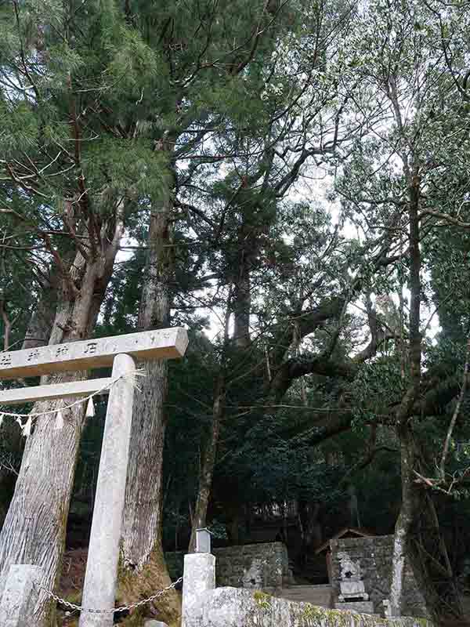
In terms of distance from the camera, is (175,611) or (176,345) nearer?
(176,345)

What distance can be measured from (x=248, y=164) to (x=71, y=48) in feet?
10.1

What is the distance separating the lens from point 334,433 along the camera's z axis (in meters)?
8.70

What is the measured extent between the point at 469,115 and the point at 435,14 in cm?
106

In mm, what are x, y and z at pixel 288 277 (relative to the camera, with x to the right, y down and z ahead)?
(834, -566, 7660)

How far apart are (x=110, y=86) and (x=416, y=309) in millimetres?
3888

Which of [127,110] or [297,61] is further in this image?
[297,61]

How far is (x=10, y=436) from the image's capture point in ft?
24.7

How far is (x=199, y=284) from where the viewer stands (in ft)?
25.3

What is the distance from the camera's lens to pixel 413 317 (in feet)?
17.2

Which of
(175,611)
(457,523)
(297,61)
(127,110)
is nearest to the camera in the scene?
(175,611)

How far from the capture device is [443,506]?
10172 mm

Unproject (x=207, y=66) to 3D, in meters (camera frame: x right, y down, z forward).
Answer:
(-0.36, -3.26, 6.50)

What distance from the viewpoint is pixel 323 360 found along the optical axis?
8.29 meters

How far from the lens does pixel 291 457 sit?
26.8 feet

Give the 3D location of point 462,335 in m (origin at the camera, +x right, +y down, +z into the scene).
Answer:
(3.14, 0.31, 6.80)

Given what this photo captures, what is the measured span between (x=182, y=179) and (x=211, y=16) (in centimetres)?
237

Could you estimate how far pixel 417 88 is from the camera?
566 centimetres

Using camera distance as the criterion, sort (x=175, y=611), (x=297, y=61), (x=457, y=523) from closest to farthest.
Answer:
(x=175, y=611) → (x=297, y=61) → (x=457, y=523)

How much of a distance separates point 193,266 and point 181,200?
114 centimetres

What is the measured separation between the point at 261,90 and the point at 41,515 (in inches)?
236

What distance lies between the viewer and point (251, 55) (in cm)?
673

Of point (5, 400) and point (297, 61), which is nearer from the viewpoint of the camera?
point (5, 400)
